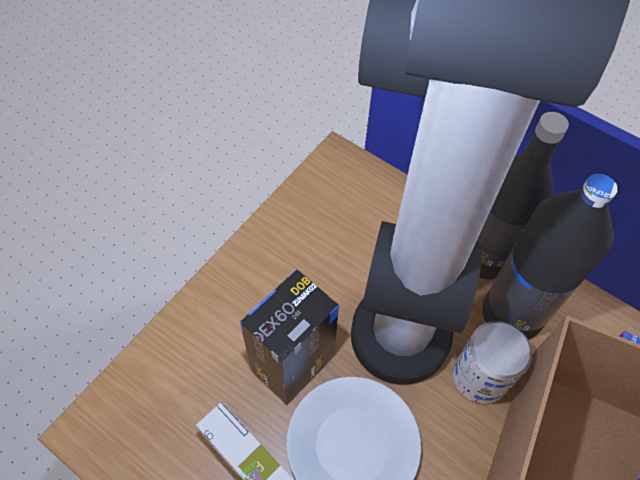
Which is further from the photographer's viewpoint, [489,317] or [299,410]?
[489,317]

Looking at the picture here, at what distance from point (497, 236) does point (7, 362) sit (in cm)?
130.1

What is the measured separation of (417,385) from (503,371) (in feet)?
0.455

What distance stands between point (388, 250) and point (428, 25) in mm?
331

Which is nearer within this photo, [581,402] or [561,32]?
[561,32]

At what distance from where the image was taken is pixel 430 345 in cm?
83.1

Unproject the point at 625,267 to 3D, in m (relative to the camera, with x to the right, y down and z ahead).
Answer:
(0.510, 0.046, 1.056)

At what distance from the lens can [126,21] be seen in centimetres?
219.9

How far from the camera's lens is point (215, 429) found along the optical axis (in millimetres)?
760

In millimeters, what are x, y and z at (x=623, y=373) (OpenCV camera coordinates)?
(359, 158, 749)

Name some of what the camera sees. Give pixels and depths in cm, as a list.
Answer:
- bottle [520,194]: 74.9 cm
- can [492,362]: 74.2 cm

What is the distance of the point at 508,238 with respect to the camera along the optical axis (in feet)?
2.685

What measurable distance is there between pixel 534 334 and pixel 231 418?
16.49 inches

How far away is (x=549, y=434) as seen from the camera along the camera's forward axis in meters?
0.807

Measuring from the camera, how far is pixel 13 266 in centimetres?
171.4

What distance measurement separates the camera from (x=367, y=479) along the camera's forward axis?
775 mm

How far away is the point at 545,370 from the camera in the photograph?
0.702m

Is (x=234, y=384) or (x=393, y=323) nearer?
(x=393, y=323)
